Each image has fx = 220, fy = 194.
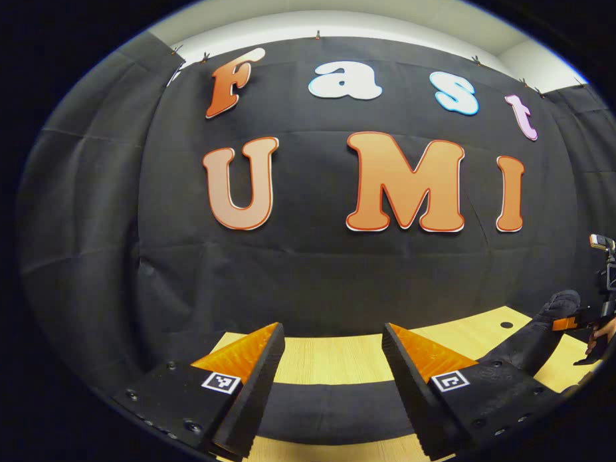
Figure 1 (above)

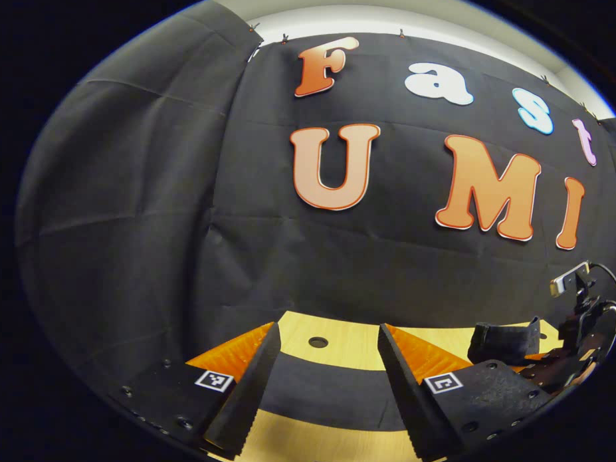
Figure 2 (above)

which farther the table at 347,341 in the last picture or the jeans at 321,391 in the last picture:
the table
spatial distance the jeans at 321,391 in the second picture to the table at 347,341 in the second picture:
0.23 metres
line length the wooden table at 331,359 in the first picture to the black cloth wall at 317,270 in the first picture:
0.32 metres
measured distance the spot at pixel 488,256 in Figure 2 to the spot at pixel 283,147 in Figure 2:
0.82 metres
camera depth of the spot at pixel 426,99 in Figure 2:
0.47 metres
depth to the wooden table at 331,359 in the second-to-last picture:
0.52 metres
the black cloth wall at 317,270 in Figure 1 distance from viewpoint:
0.63 metres
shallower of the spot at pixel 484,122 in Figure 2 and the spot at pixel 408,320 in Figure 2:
the spot at pixel 484,122 in Figure 2
